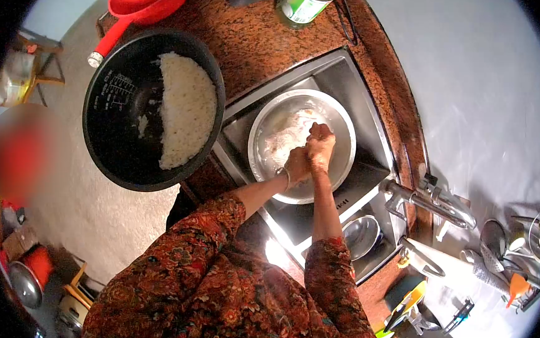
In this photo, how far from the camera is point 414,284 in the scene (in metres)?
0.678

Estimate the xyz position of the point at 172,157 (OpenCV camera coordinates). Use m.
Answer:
(-0.168, -0.020, 0.304)

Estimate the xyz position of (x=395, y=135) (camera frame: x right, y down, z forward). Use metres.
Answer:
(0.376, -0.103, 0.484)

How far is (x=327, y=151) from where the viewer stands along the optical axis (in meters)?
0.412

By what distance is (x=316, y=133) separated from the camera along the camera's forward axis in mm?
432

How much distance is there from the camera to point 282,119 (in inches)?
23.92

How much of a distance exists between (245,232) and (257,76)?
0.358 meters

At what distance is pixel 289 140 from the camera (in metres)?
0.620

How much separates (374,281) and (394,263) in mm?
120

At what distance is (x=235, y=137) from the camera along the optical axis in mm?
595

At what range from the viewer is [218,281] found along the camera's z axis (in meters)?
0.184

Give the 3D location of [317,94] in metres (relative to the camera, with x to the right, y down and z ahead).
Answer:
(0.138, -0.215, 0.519)

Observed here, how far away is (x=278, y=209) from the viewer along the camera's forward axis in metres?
0.692

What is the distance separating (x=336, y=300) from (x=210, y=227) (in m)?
0.227

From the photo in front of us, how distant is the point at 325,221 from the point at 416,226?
56.2cm

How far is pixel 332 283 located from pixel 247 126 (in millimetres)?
499

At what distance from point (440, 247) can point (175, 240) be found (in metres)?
0.935

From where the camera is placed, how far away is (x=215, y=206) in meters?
0.297
